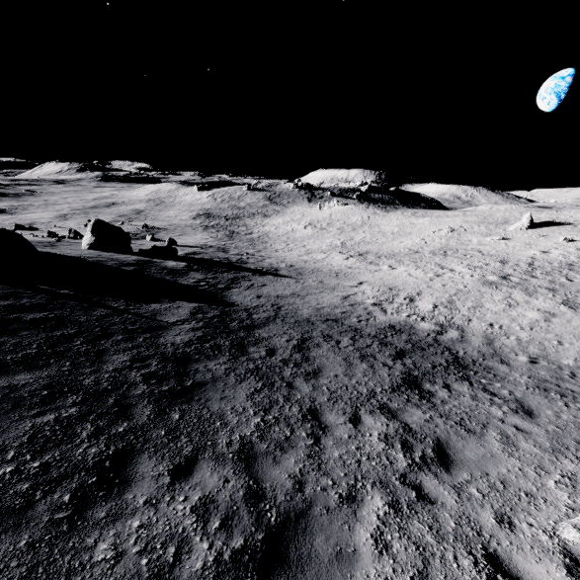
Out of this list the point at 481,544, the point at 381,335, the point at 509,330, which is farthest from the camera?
the point at 509,330

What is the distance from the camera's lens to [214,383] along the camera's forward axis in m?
8.20

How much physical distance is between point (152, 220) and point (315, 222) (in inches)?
1557

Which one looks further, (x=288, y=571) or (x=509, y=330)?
(x=509, y=330)

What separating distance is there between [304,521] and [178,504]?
188cm

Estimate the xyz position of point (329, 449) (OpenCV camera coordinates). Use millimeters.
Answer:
(803, 3256, 6519)

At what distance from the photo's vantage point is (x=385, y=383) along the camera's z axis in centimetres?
990

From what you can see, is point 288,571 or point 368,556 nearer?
point 288,571

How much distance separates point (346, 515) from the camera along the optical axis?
4999 millimetres

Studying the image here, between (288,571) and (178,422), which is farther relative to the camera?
(178,422)

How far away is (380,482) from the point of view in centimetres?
577

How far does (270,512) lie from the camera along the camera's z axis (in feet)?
15.8

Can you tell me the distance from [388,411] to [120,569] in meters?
6.49

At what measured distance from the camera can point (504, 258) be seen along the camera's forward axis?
31015 millimetres

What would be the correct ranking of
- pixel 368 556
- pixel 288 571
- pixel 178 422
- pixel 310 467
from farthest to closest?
1. pixel 178 422
2. pixel 310 467
3. pixel 368 556
4. pixel 288 571

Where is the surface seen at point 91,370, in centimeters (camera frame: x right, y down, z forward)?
(-478, 192, 757)

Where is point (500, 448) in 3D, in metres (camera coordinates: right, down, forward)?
(4.68, 3.52, 7.13)

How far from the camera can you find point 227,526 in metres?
4.46

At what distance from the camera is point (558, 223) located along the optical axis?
43844 millimetres

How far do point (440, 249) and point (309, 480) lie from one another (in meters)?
39.8

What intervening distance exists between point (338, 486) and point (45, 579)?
4.09 m

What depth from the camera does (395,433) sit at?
7.36 meters

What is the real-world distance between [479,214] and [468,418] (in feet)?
193
